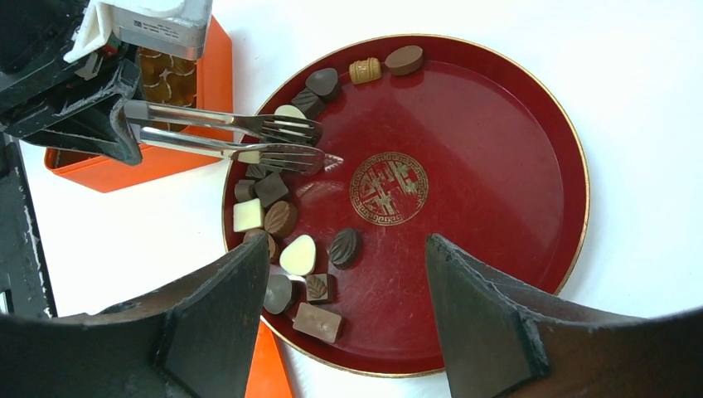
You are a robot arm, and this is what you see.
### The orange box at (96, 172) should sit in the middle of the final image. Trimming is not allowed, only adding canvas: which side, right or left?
Left

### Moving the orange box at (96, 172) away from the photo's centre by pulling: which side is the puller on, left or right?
Left

